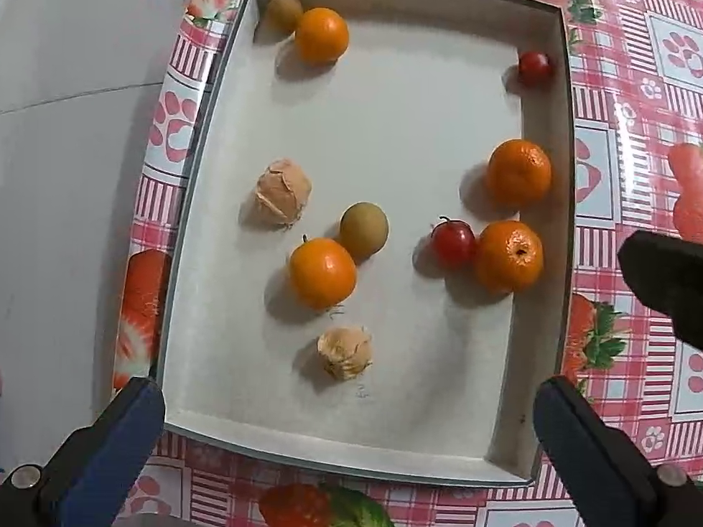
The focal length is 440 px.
* **distance between the small red tomato at <452, 240> and the pale tray at <400, 127>:** 80 millimetres
* **the small red tomato at <452, 240> grasp width:** 23 millimetres
* **object width the brownish-green round fruit at <364, 227>:** 27 millimetres
* **camera range to the small red tomato at <452, 240>:** 226 millimetres
